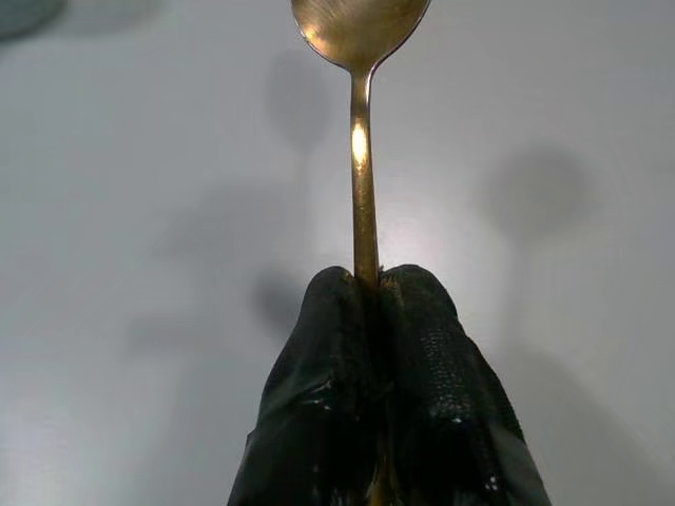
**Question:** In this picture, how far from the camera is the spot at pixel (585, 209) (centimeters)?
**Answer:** 20.7 centimeters

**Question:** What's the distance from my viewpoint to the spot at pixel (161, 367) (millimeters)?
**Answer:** 170 millimeters

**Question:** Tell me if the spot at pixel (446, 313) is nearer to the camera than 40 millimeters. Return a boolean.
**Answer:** false

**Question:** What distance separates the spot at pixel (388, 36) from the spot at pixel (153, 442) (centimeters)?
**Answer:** 15.6 centimeters

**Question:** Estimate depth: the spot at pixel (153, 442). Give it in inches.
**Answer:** 6.1 inches

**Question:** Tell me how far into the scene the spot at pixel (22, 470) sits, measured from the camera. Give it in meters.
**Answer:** 0.151 meters

